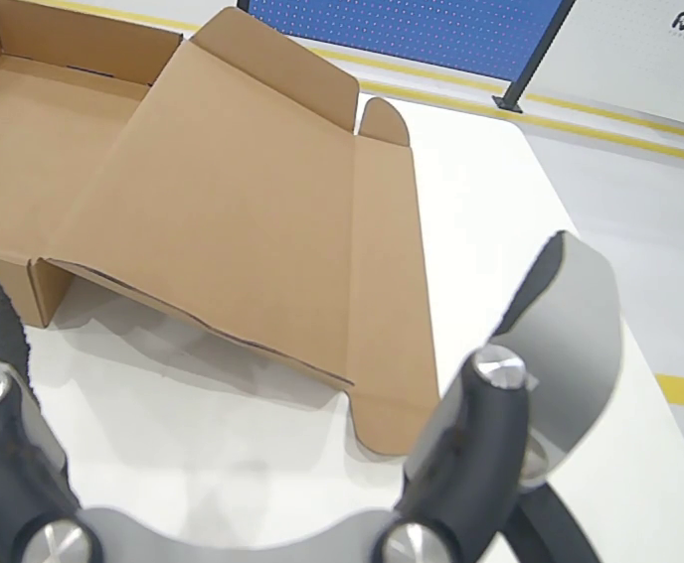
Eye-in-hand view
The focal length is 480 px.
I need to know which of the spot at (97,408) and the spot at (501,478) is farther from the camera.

The spot at (97,408).

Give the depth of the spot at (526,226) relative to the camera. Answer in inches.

19.9 in.

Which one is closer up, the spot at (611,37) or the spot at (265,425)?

The spot at (265,425).

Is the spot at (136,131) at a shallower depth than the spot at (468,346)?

Yes.

